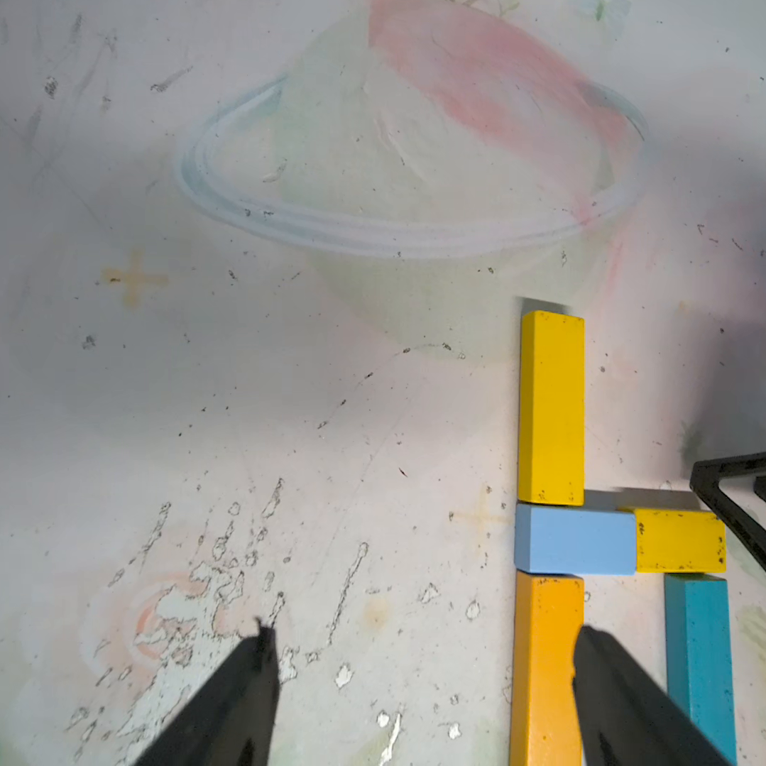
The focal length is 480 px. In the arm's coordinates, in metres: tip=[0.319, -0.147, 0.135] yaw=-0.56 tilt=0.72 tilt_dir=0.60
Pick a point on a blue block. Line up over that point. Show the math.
Blue block: at (571, 539)
Going straight down, the gripper lands at: (334, 540)
Error right in the picture ≈ 0.110 m
Error up in the picture ≈ -0.003 m
Picture right, in the arm's axes = (cos(yaw), sin(yaw)) = (cos(-0.56), sin(-0.56)) = (0.847, -0.531)
Picture up, in the arm's axes = (-sin(yaw), cos(yaw)) = (0.531, 0.847)
Move = error right * picture right + error up * picture up = 0.110 * (0.847, -0.531) + (-0.003) * (0.531, 0.847) = (0.092, -0.061) m
Target = tip + move = (0.319, -0.147) + (0.092, -0.061) = (0.411, -0.208) m
Length of the move = sqrt(0.092^2 + (-0.061)^2) = 0.110 m
Lined up to begin with (within 0.02 m)? 0.110 >= 0.02, so no
